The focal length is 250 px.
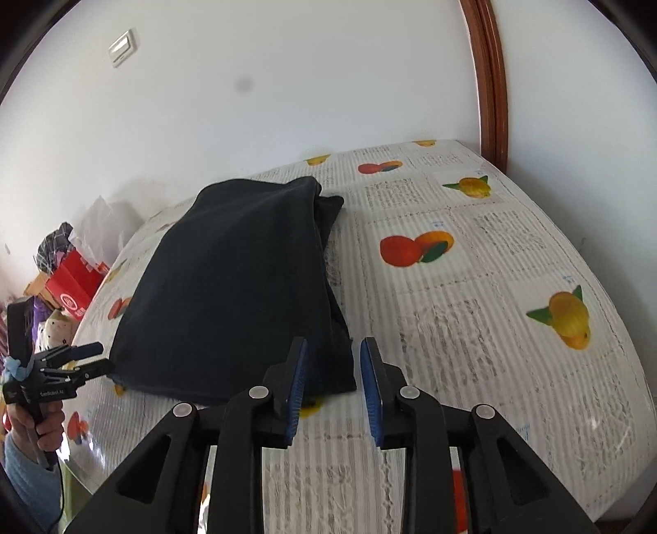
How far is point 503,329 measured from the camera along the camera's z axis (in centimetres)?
17.7

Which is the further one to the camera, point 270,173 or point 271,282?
point 270,173

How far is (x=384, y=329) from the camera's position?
0.210m

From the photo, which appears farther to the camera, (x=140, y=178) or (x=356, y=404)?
(x=140, y=178)

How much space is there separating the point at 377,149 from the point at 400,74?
0.624ft

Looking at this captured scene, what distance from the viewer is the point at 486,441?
5.0cm

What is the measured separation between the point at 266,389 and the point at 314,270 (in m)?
0.125

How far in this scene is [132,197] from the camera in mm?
565

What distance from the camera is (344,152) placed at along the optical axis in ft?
1.709

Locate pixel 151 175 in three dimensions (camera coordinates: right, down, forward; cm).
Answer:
(-50.0, -28.9, 52.8)

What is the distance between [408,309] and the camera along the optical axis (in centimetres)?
21.7

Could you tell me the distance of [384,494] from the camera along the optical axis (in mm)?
122

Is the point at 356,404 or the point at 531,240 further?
the point at 531,240

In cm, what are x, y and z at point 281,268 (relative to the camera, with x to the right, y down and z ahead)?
(-4.0, -0.9, 19.7)

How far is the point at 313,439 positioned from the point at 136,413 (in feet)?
0.703

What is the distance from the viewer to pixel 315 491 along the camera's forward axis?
132 millimetres

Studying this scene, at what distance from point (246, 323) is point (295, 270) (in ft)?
0.179

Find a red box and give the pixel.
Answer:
[73, 284]
